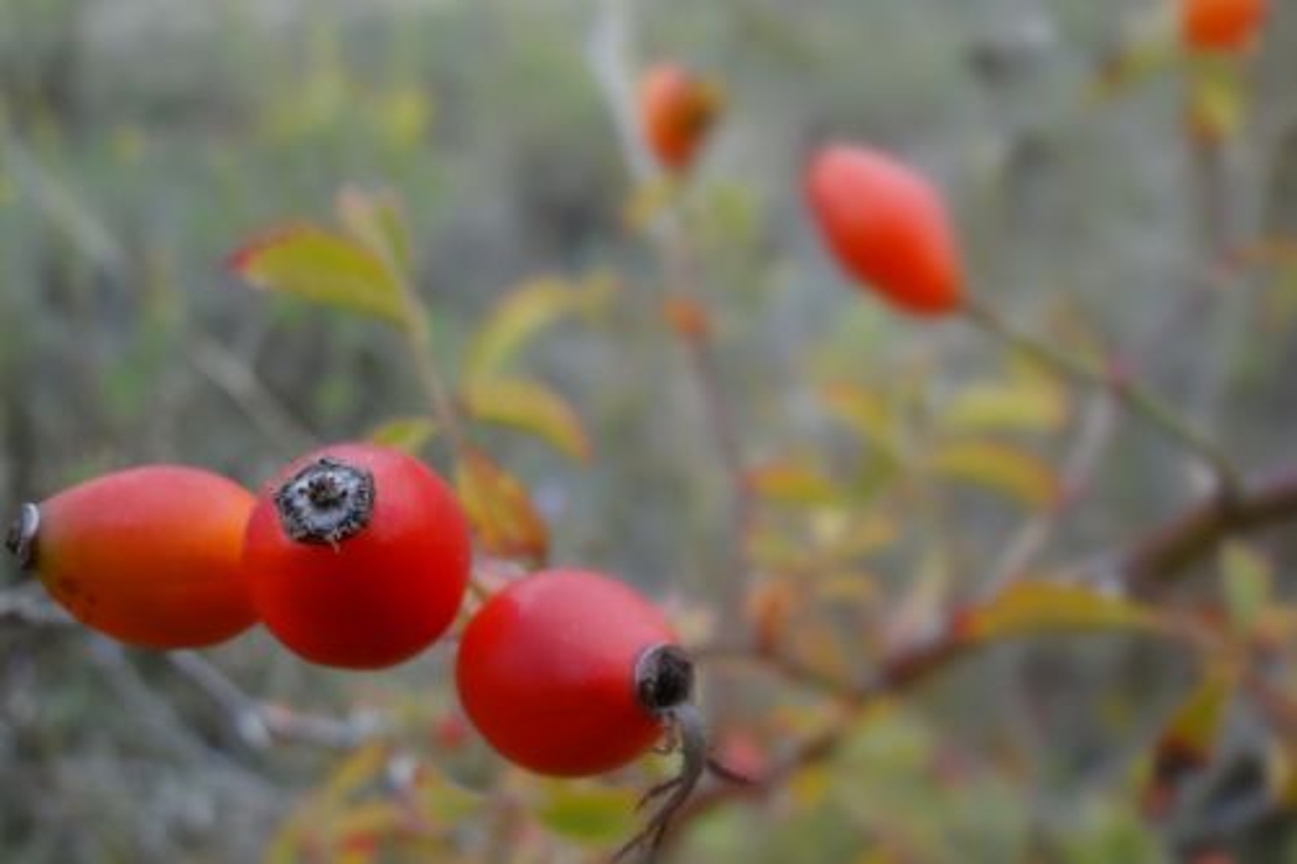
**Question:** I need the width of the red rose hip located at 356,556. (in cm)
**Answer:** 1.3 cm.

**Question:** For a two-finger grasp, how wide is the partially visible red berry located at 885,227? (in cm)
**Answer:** 1.2 cm.

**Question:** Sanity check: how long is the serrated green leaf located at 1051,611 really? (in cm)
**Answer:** 1.7 cm.

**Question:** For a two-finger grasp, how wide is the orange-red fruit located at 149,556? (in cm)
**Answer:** 1.4 cm.

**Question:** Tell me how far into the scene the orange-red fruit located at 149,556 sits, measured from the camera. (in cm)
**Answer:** 14.1 cm.

